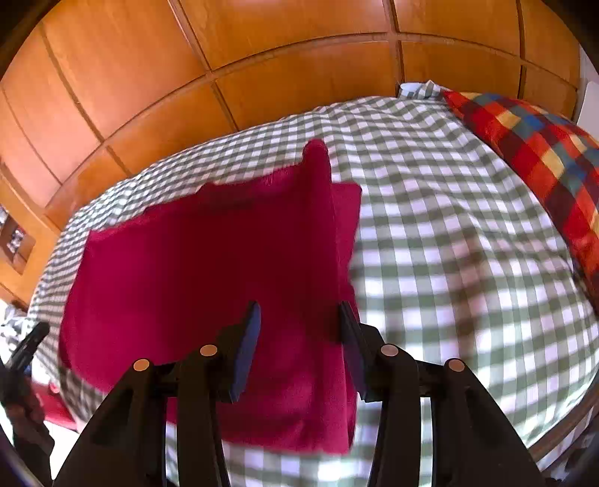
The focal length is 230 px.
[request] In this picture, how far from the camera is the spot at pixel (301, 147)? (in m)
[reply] 0.314 m
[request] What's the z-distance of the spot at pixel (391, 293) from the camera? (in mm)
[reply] 170 mm
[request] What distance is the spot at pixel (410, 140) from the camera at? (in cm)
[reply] 26.8 cm
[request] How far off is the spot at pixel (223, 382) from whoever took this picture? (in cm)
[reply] 6.6 cm
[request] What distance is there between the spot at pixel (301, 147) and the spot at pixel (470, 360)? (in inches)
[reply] 12.7 in
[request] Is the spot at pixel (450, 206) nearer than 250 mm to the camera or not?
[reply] yes
